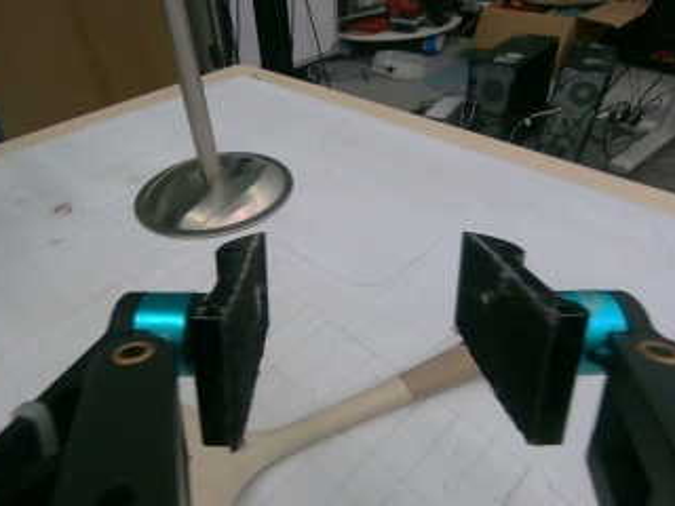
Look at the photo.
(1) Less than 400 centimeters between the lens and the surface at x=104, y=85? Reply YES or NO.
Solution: YES
